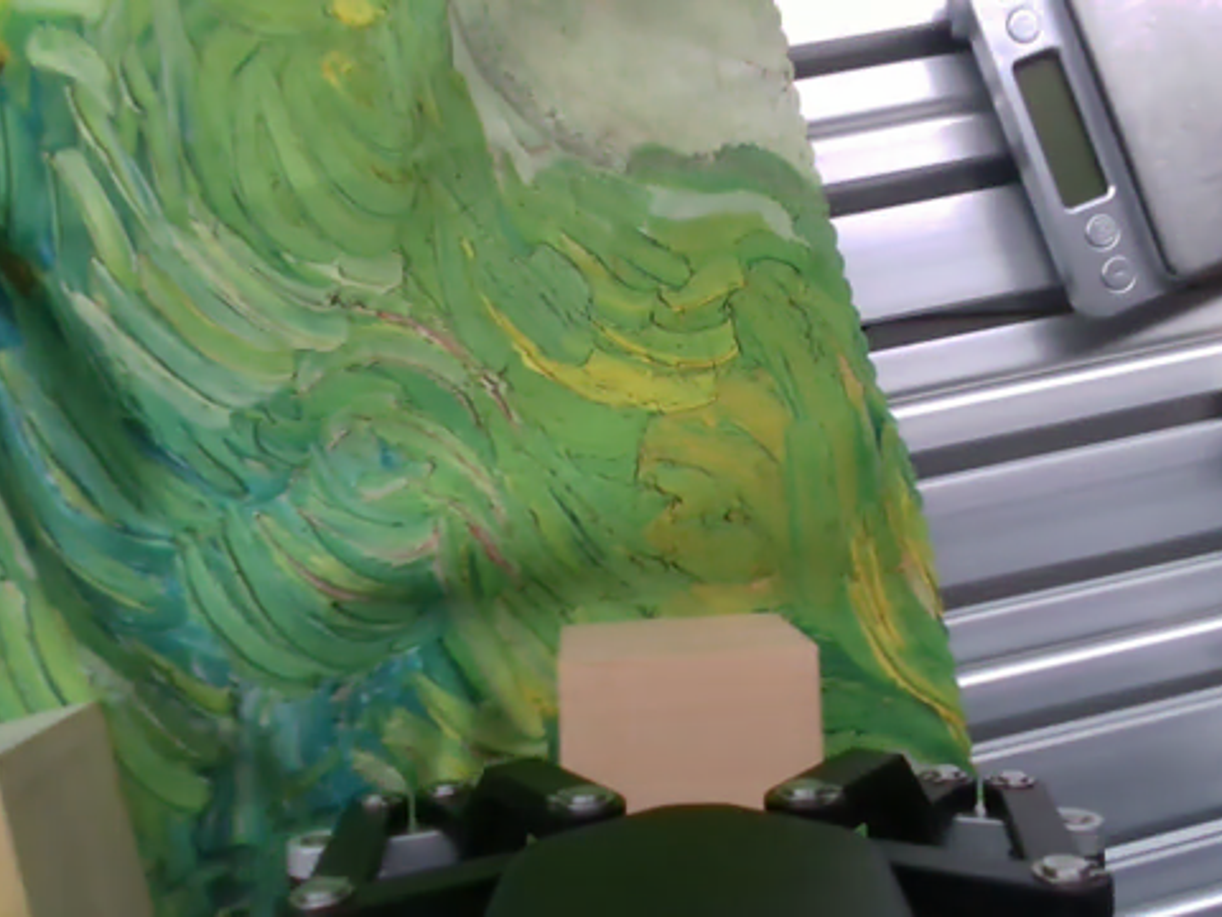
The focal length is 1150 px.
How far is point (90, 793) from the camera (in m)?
0.281
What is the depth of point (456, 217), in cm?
31.0
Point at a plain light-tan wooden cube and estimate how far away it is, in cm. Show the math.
Pixel: (688, 689)
Edges: (562, 718), (821, 708)
Span in the image = √((821 - 562)² + (718 - 708)²) = 259 px
Real span ≈ 5.9 cm
Distance = focal length × real span / span in the image = 1150 × 5.9 / 259 = 26.2 cm
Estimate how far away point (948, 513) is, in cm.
32.9
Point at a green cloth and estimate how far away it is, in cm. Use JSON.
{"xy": [388, 390], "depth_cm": 30.7}
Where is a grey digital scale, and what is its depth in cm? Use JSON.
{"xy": [1220, 123], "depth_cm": 31.4}
